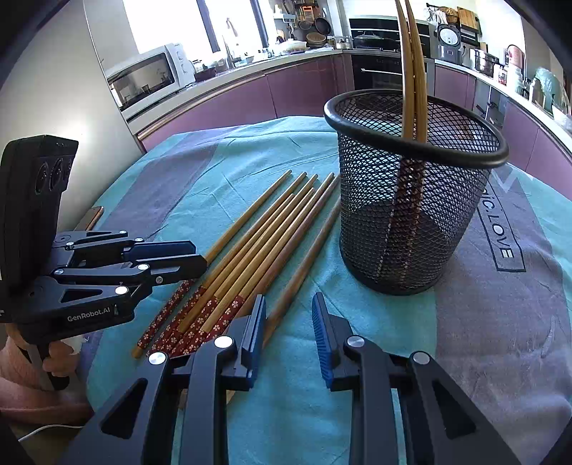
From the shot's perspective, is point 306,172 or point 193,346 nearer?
point 193,346

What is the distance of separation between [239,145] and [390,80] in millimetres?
2111

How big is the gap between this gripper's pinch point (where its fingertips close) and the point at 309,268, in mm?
28

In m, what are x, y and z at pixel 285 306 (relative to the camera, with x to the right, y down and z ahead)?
(-0.001, 0.034, 0.124)

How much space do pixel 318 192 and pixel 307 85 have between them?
1425mm

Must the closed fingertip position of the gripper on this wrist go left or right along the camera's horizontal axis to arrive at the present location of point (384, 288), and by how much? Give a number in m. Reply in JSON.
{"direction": "right", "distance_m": 0.054}

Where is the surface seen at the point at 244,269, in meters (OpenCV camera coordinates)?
(-0.028, 0.015, 0.143)

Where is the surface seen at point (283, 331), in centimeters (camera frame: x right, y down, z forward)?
(-0.2, 4.7, 11.6)

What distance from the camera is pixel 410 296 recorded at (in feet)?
0.367

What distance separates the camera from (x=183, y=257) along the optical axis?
132mm

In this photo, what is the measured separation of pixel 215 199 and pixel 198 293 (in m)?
0.104

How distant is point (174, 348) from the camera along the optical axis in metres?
0.115

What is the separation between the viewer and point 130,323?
0.134m

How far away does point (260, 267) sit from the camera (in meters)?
0.141

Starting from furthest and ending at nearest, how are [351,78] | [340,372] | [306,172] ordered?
[351,78] > [306,172] > [340,372]

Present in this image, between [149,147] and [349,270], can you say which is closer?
[349,270]

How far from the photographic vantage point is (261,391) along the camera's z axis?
0.097 meters

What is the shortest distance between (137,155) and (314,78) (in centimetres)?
138.1

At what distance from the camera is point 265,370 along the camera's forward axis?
10.4 centimetres

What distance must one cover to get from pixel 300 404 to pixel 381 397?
0.057 metres

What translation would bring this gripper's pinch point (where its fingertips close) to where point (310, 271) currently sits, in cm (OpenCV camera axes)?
(1.4, -2.2, 0.7)

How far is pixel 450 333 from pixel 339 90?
2.280 metres

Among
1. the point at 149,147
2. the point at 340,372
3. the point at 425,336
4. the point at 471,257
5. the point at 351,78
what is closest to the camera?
the point at 340,372

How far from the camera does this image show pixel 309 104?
1.259 metres

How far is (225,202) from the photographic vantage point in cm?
19.7

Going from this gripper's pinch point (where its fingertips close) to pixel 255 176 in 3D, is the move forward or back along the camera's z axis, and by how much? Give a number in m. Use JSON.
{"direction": "forward", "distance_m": 0.085}
